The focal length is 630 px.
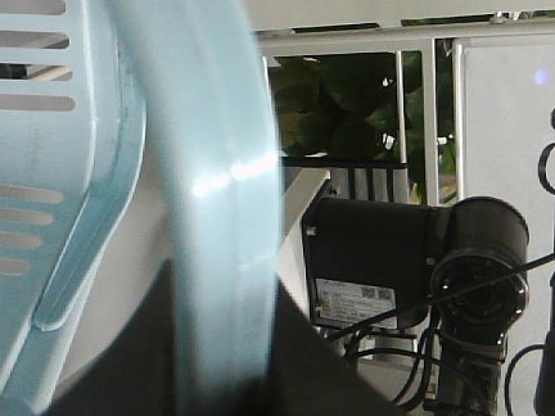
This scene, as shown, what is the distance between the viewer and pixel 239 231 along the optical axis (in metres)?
0.07

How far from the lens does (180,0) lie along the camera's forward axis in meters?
0.07

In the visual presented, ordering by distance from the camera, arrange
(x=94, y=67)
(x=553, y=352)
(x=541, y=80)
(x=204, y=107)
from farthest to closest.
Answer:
(x=541, y=80)
(x=553, y=352)
(x=94, y=67)
(x=204, y=107)

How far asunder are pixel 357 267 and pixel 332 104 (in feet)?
3.84

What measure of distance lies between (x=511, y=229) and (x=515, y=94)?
71.2 cm

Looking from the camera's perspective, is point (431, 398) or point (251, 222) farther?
point (431, 398)

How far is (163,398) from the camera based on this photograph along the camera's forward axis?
0.07 meters

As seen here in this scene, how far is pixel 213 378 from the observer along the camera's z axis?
0.245ft

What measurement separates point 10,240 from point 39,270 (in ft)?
0.07

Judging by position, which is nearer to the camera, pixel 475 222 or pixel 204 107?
pixel 204 107

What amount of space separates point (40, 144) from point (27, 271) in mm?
66

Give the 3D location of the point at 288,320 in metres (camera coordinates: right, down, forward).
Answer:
(0.001, 0.014, 0.082)

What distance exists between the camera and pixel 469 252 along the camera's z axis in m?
0.47

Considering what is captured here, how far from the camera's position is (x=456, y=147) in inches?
47.19

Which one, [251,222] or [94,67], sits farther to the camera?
[94,67]

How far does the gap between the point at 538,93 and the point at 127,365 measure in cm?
117.4

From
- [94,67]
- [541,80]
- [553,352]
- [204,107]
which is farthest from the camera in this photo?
[541,80]

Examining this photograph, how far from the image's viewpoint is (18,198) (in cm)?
29.4

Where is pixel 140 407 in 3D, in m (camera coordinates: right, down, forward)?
(-0.014, 0.020, 0.066)

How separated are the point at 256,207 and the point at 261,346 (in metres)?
0.02

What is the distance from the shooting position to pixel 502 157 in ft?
3.88

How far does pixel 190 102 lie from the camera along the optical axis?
0.07m

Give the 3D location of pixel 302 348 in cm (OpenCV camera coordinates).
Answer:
(0.3, 1.6, 7.7)
